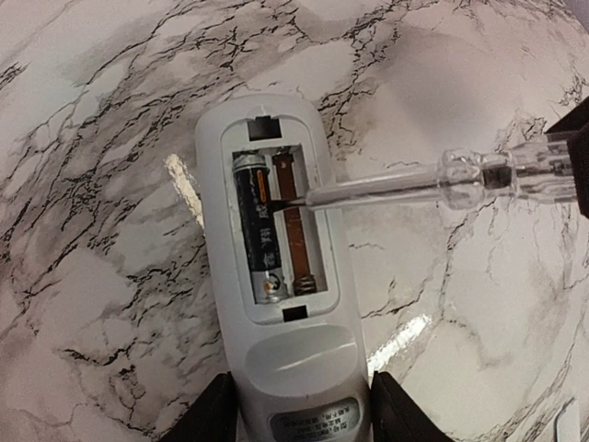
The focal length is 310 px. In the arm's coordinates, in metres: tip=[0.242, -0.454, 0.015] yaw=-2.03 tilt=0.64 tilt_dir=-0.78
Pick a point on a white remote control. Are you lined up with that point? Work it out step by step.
White remote control: at (299, 354)
Spot straight below the gripper: (303, 389)
Error right in the image: about -0.004 m
Error up in the image: about 0.015 m
Image right, in the arm's axes = (cos(yaw), sin(yaw)) = (cos(-2.03), sin(-2.03)) = (-0.443, -0.896)
Image up, in the arm's axes = (-sin(yaw), cos(yaw)) = (0.896, -0.443)
Move = error right * image right + error up * image up = -0.004 * (-0.443, -0.896) + 0.015 * (0.896, -0.443) = (0.015, -0.003) m
Target = tip + move = (0.242, -0.454) + (0.015, -0.003) = (0.257, -0.457) m
Length of the move = sqrt(0.015^2 + (-0.003)^2) = 0.015 m
Lined up (within 0.02 m)? 0.015 < 0.02, so yes
